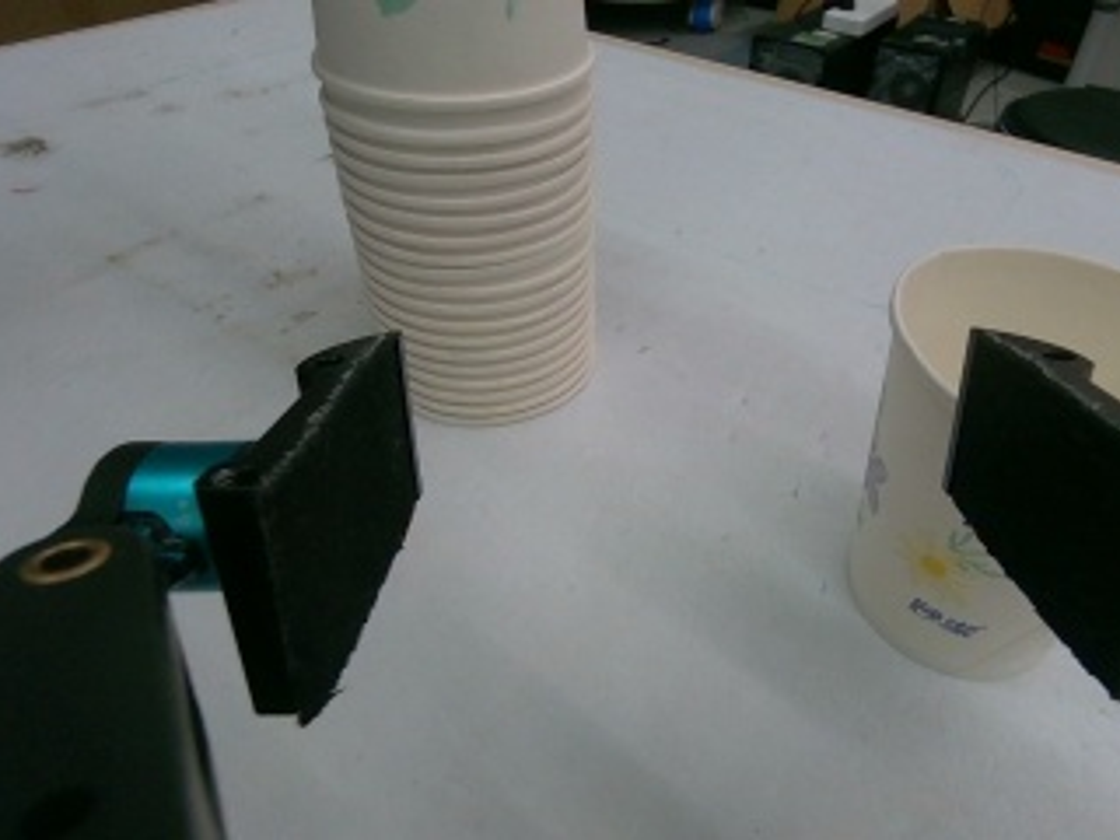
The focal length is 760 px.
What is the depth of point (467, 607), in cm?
19.2
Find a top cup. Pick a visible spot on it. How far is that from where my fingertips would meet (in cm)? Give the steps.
Where the fingertips would meet: at (682, 463), depth ≈ 11.2 cm
Top cup: at (470, 50), depth ≈ 17.0 cm
Forward = object depth - fingertip depth = 17.0 - 11.2 = 5.8 cm
Right of the fingertips ≈ -4.3 cm
Down from the fingertips ≈ -8.9 cm
Distance = √(forward² + right² + down²) = √(5.8² + (-4.3)² + (-8.9)²) = 11.5 cm
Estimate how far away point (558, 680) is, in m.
0.18
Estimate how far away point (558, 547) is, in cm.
20.6
